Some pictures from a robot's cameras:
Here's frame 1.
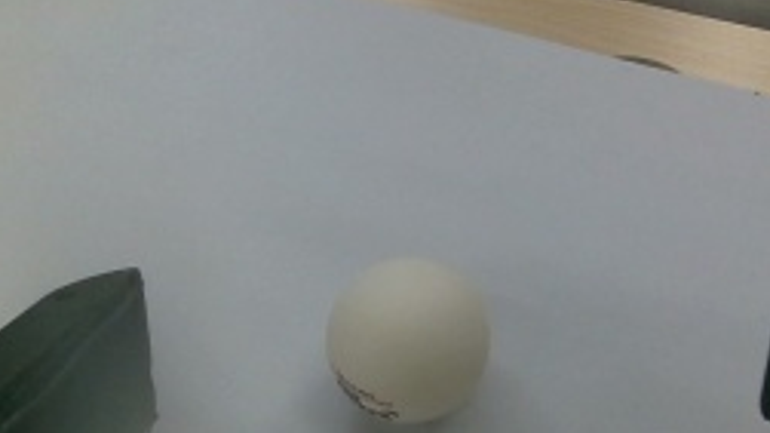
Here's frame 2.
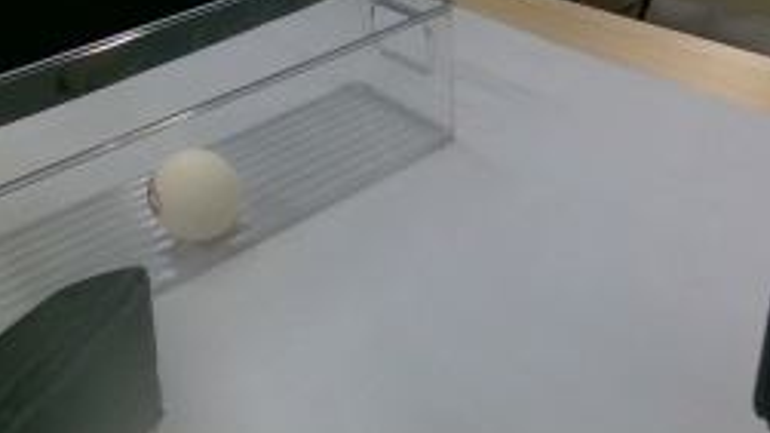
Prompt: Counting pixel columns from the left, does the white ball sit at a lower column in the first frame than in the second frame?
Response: no

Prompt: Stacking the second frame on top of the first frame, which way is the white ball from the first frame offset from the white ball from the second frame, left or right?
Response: right

